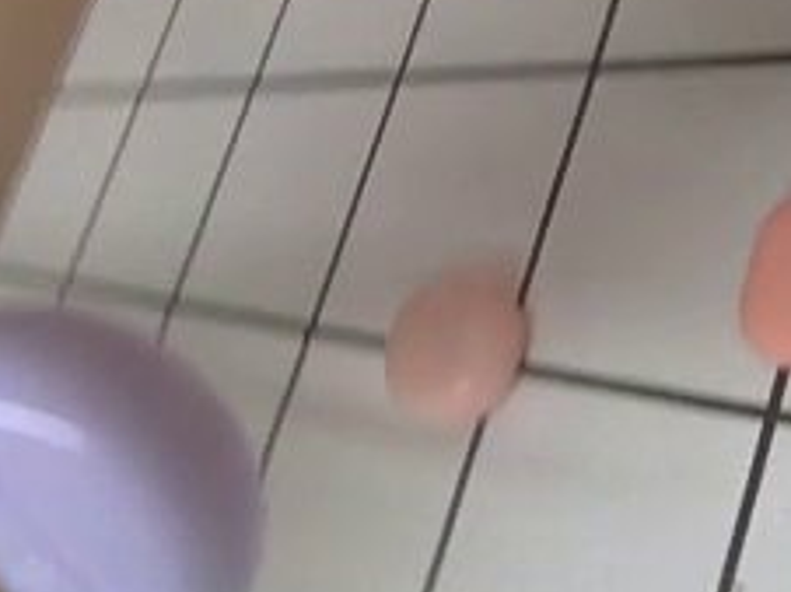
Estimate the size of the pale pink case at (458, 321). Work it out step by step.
Actual size: about 4.7 cm
Edges: (458, 267), (458, 422)
Size in pixels = 422 - 267 = 155 px
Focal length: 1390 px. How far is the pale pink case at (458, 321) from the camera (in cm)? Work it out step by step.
Depth = focal length * actual size / size in pixels = 1390 * 4.7 / 155 = 42.1 cm
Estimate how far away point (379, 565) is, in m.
0.42
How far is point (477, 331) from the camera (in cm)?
40.8
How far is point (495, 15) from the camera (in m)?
0.49
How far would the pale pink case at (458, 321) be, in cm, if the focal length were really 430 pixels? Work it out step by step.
Depth = focal length * actual size / size in pixels = 430 * 4.7 / 155 = 13.0 cm
